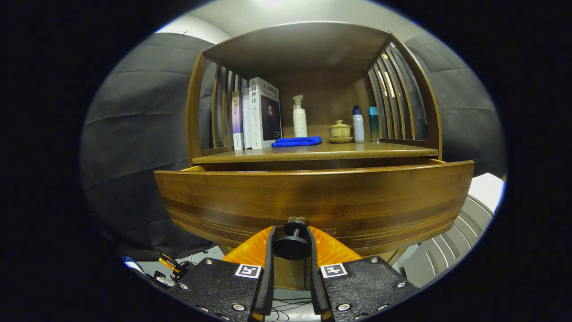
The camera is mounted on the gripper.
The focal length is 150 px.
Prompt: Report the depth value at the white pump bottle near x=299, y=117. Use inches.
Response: The white pump bottle near x=299, y=117 sits about 18.3 in away.

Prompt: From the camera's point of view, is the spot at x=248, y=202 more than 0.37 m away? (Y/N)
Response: N

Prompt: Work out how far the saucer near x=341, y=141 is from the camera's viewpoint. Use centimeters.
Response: Approximately 43.4 cm.

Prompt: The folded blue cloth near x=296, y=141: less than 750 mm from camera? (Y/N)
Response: Y

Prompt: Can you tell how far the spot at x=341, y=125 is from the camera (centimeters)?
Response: Depth: 42.9 cm.

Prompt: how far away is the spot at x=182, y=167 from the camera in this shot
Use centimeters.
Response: Close to 74.7 cm.

